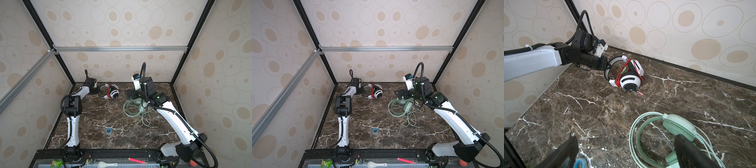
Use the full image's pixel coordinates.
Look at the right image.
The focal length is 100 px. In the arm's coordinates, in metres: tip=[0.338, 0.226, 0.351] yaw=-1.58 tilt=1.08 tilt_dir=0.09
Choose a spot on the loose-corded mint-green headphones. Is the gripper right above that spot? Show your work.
Loose-corded mint-green headphones: at (677, 129)
Where the gripper would land: (641, 151)
Error right in the picture ~ 0.118 m
Error up in the picture ~ 0.051 m
Picture right, in the arm's axes = (cos(yaw), sin(yaw)) = (cos(-1.58), sin(-1.58)) = (-0.009, -1.000)
Picture up, in the arm's axes = (-sin(yaw), cos(yaw)) = (1.000, -0.009)
Move = error right * picture right + error up * picture up = 0.118 * (-0.009, -1.000) + 0.051 * (1.000, -0.009) = (0.050, -0.118) m
New position = tip + move = (0.338, 0.226) + (0.050, -0.118) = (0.388, 0.108) m
Distance to move = sqrt(0.050**2 + (-0.118)**2) = 0.128 m
Lined up (within 0.02 m)? 0.128 >= 0.02, so no
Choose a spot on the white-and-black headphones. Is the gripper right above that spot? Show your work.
White-and-black headphones: at (630, 81)
Where the gripper would land: (641, 151)
Error right in the picture ~ -0.024 m
Error up in the picture ~ 0.239 m
Picture right, in the arm's axes = (cos(yaw), sin(yaw)) = (cos(-1.58), sin(-1.58)) = (-0.009, -1.000)
Picture up, in the arm's axes = (-sin(yaw), cos(yaw)) = (1.000, -0.009)
Move = error right * picture right + error up * picture up = -0.024 * (-0.009, -1.000) + 0.239 * (1.000, -0.009) = (0.239, 0.022) m
New position = tip + move = (0.338, 0.226) + (0.239, 0.022) = (0.577, 0.248) m
Distance to move = sqrt(0.239**2 + 0.022**2) = 0.240 m
Lined up (within 0.02 m)? 0.240 >= 0.02, so no
